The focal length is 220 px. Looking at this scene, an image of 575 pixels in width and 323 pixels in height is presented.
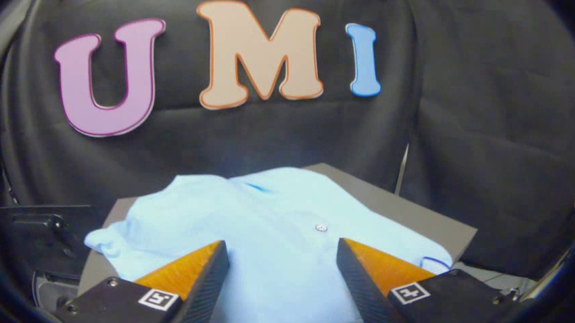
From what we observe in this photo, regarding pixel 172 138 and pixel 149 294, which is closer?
pixel 149 294

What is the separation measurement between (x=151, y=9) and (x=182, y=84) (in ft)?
0.805

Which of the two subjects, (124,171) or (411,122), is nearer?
(124,171)

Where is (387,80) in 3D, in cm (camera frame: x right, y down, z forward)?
(38.2, -34.7, 72.8)

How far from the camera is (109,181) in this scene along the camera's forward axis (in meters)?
0.403

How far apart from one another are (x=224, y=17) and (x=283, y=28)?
0.516 ft

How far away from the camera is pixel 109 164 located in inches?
15.54

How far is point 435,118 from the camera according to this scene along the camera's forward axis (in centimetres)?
82.9

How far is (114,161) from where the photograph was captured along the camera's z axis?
1.311 feet

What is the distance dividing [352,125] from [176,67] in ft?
1.790

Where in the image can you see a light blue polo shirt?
[266,240]

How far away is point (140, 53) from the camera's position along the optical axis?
348 millimetres

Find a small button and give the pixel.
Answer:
[321, 227]

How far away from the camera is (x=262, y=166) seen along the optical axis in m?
0.577

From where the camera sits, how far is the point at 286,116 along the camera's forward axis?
0.565 meters

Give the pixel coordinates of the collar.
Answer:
(252, 184)

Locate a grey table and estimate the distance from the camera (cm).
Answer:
(428, 223), 19.3 cm

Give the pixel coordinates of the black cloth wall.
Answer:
(489, 125)

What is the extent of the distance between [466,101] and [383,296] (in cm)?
100.4

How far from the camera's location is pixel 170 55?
38.5 cm

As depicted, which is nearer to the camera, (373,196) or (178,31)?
(373,196)

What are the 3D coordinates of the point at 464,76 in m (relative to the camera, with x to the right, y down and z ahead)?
(0.763, -0.407, 0.656)
